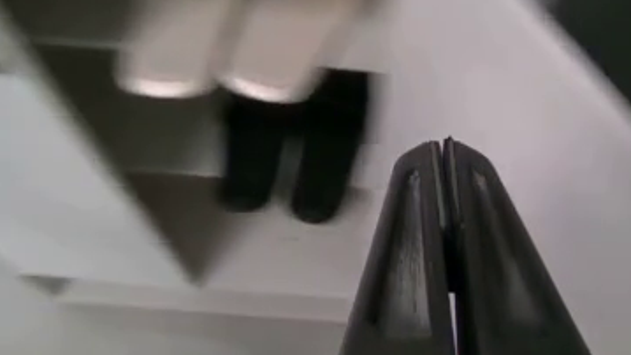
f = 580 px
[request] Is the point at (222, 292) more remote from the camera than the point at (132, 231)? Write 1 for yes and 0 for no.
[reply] 1
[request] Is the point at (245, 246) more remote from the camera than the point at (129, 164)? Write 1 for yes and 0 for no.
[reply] 1
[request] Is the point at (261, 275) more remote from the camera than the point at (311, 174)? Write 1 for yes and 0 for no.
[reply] 1
